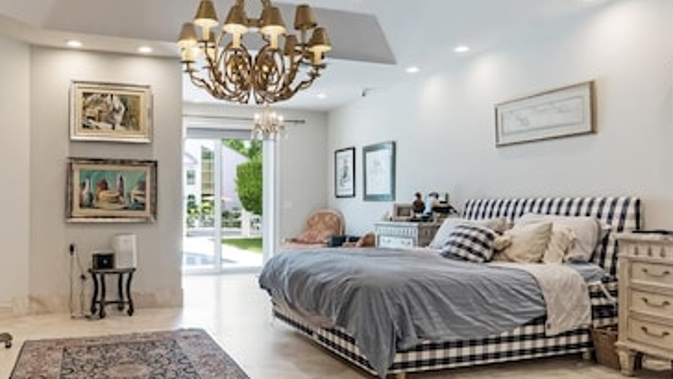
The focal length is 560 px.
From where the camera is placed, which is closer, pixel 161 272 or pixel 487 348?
pixel 487 348

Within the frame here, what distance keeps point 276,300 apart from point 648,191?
291 cm

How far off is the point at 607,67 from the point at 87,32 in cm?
431

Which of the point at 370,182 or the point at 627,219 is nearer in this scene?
the point at 627,219

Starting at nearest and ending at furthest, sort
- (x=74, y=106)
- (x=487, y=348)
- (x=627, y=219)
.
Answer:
1. (x=487, y=348)
2. (x=627, y=219)
3. (x=74, y=106)

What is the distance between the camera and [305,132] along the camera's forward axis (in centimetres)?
894

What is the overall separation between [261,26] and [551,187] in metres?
3.08

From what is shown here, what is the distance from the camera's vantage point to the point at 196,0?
4.89 meters

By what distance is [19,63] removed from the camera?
5080 millimetres

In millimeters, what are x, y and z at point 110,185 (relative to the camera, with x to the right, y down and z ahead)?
(-2288, -37, 5441)

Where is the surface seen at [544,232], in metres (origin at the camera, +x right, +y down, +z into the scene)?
(1.52, 0.32, 4.34)

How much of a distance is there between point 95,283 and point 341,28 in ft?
11.2

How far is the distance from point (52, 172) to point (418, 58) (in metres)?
3.92

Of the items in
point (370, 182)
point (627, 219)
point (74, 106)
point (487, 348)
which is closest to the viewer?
point (487, 348)

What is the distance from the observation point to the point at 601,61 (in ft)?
15.6

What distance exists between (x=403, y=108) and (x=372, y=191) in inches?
50.7

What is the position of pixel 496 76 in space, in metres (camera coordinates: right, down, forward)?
(1.54, -1.10, 5.73)

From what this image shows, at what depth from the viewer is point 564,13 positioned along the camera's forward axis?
16.3 feet

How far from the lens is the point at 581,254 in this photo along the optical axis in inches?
171

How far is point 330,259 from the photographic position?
4093 millimetres

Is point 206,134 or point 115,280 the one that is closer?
point 115,280

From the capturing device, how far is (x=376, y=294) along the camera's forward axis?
3228mm

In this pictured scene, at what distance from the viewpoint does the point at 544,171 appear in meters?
5.21
